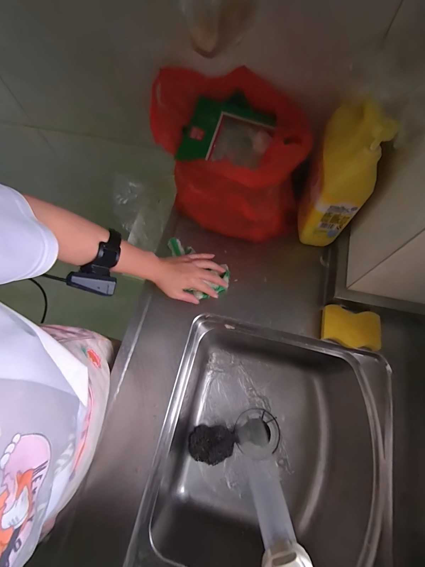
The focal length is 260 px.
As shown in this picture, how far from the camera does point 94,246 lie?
1.292 feet

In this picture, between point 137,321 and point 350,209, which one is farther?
point 137,321

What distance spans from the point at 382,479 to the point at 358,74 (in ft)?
2.183

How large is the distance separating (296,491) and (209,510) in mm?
204

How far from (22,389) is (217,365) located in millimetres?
527

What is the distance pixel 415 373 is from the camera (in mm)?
643

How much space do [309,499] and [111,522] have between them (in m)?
0.433

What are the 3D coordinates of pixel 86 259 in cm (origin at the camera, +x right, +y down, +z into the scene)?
(-19.2, -3.6, 39.4)

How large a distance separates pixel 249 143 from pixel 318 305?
360mm

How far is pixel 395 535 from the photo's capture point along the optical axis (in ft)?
1.432

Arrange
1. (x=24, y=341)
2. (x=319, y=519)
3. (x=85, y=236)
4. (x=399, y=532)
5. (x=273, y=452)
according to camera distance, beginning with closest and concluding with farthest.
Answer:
(x=24, y=341)
(x=85, y=236)
(x=399, y=532)
(x=319, y=519)
(x=273, y=452)

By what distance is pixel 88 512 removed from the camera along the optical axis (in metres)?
0.546

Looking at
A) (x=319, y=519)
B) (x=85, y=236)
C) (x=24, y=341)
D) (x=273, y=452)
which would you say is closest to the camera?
(x=24, y=341)

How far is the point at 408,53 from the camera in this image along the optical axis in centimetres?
35.2

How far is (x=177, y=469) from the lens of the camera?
0.580m

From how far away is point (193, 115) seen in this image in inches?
20.08

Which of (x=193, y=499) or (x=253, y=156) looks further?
(x=193, y=499)

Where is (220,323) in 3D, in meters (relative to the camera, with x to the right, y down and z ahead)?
(0.018, 0.085, 0.554)

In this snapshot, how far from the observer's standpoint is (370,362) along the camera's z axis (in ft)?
1.664

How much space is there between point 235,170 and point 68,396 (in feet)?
1.274

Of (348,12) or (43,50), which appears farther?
(43,50)

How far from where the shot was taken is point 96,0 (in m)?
0.499

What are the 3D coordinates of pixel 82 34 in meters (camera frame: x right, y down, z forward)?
(-0.320, -0.612, 0.638)
